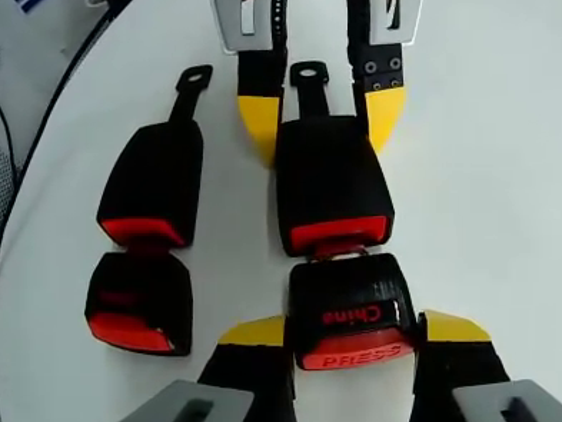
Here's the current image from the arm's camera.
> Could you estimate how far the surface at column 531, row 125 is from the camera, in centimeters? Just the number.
18
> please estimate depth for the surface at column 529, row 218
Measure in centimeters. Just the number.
15
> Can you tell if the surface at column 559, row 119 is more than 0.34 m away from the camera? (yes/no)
no
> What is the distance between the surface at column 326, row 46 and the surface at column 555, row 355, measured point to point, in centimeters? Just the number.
29
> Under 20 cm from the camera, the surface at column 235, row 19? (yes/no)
yes
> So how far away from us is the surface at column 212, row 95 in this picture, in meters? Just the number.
0.22
